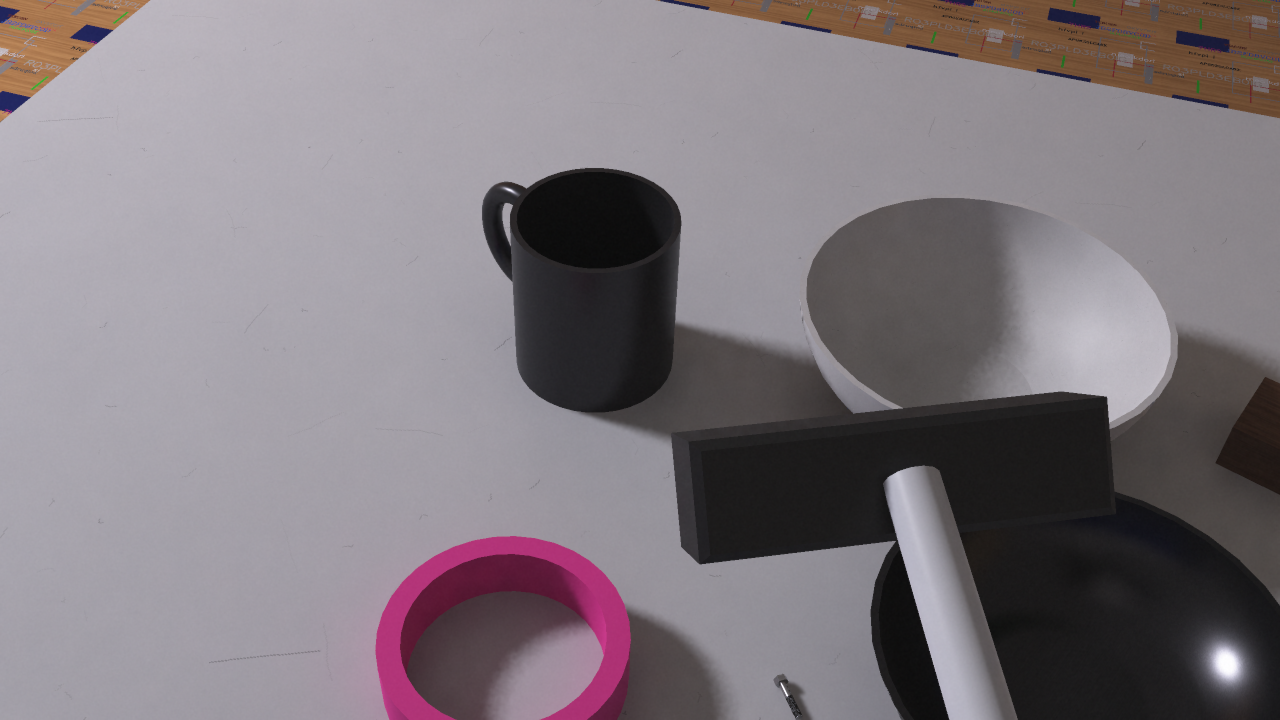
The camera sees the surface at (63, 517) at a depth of 556mm.
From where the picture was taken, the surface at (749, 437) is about 269mm away.
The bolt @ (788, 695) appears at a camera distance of 500mm.
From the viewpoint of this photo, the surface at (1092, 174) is 757mm away.
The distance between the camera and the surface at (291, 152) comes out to 750mm.
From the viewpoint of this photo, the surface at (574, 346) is 582mm away.
